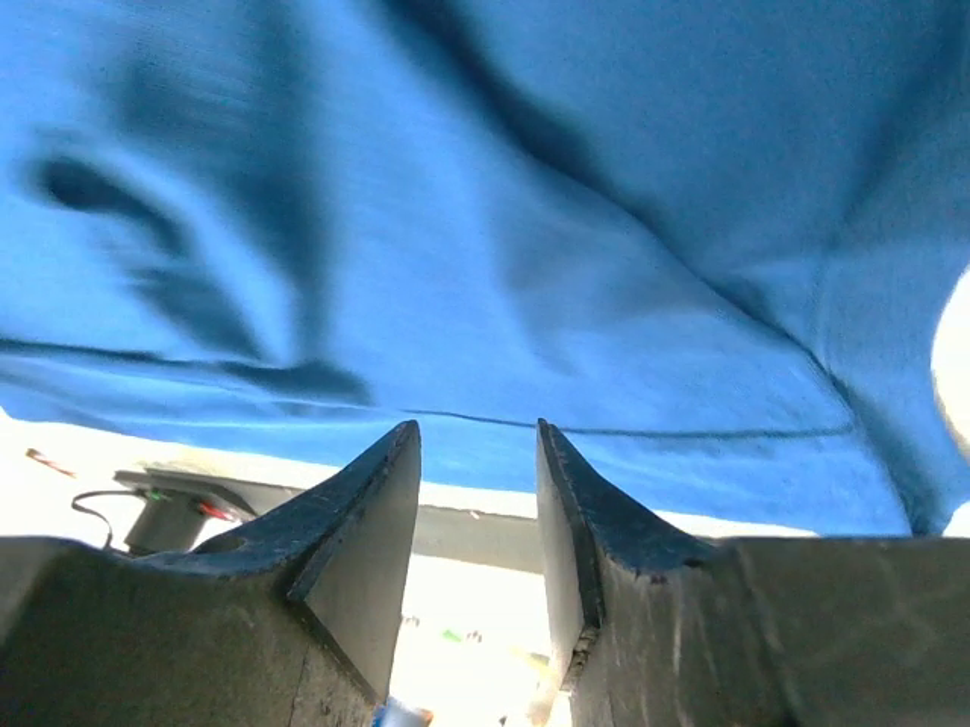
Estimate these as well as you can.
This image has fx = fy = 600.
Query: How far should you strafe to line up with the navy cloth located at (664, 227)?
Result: For the navy cloth located at (664, 227): 4.2 cm right.
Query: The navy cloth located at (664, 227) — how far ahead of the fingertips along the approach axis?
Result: Something like 2.6 cm.
